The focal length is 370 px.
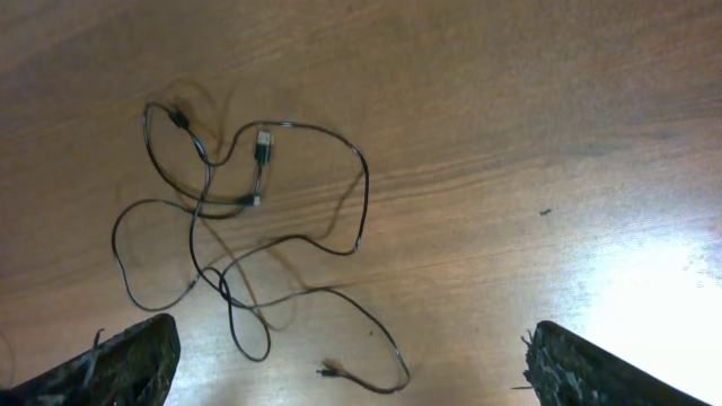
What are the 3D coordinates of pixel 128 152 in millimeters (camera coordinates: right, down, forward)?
(-271, -58, 428)

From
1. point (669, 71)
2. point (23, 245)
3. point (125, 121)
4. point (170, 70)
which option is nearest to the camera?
point (669, 71)

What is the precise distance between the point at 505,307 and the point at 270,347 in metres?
0.271

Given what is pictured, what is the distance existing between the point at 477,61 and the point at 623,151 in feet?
0.481

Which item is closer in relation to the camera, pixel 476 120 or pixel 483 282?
pixel 476 120

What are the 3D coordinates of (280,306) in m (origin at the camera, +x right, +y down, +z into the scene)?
(-0.089, 0.120, 0.421)

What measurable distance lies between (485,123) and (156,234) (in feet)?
1.286

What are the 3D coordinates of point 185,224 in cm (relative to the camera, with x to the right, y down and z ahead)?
(-20.2, 2.7, 42.8)

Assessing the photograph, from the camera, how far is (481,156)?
0.338 metres

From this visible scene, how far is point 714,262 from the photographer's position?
0.312 meters

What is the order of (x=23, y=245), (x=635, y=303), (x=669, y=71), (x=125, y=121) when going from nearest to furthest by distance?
(x=669, y=71) → (x=635, y=303) → (x=125, y=121) → (x=23, y=245)

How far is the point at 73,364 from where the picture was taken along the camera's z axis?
6.5cm

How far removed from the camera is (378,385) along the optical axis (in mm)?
412

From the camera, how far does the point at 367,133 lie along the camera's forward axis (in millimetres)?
358

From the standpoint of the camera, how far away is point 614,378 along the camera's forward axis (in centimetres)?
6.6

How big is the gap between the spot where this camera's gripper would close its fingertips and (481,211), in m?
0.280

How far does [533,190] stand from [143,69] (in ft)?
1.395

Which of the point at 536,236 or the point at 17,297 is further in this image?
the point at 17,297

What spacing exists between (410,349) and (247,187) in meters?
0.248

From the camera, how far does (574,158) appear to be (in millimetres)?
321

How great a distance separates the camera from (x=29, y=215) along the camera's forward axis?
1.587 feet

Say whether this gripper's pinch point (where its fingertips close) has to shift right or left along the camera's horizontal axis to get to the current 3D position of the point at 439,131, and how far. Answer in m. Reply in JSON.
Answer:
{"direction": "right", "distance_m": 0.076}

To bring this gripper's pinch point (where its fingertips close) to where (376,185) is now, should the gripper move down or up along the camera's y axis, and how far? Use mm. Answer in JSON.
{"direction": "up", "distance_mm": 51}

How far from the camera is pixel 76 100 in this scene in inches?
16.99

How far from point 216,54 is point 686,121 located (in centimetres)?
43.3

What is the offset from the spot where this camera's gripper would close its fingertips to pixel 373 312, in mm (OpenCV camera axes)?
(18, 85, 300)

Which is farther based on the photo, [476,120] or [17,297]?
[17,297]
